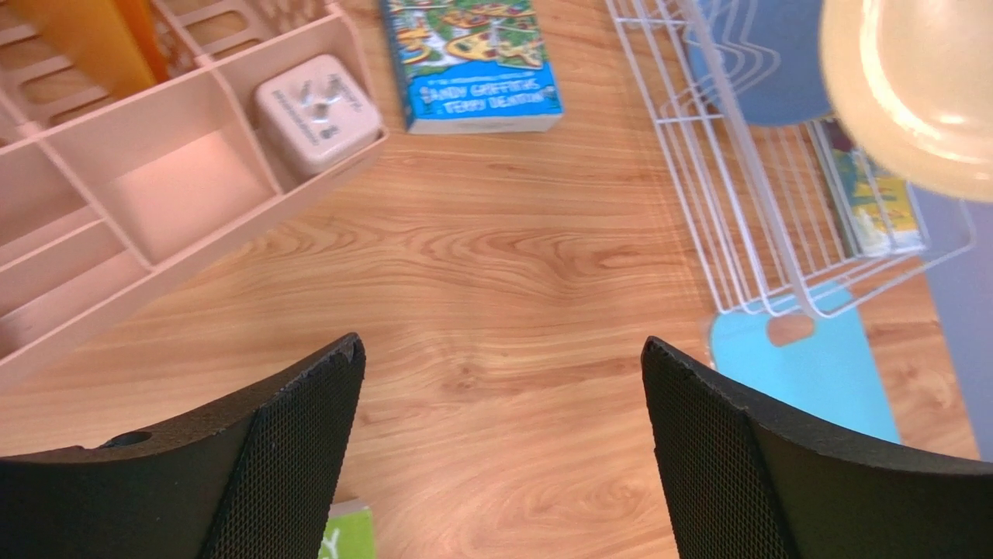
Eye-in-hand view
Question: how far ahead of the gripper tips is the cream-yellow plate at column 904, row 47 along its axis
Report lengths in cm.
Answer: 18.1 cm from the fingertips.

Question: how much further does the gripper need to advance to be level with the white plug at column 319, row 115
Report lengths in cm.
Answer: Estimated 18.8 cm.

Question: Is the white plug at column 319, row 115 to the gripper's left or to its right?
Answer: Looks like left.

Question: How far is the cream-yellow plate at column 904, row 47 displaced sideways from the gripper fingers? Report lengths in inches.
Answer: About 8.2 in to the right.

